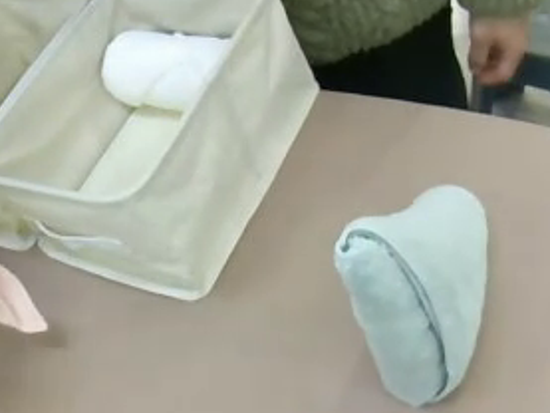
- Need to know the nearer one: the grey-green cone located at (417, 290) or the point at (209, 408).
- the grey-green cone located at (417, 290)
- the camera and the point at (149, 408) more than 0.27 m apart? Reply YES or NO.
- YES
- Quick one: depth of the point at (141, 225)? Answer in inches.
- 22.0 in
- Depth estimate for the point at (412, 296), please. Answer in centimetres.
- 41.6 cm
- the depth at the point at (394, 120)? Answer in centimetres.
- 70.0 cm
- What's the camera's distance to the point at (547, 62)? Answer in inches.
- 54.2 in
